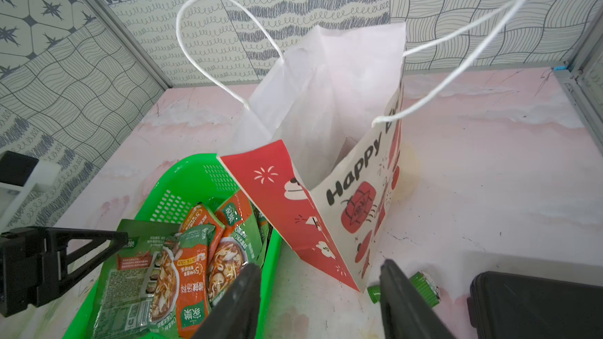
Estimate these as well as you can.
<question>To spot the packet near 126,285 near the beginning of an edge-to-edge sweep of the photo, should the sweep begin at the right or left edge? Format: JSON</question>
<answer>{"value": "left"}</answer>
<question>Suppose a robot drags the packet near 126,285 a little to the right. Relative to the image, is that toward the centre or away from the centre? Format: JSON</question>
<answer>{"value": "toward the centre"}</answer>
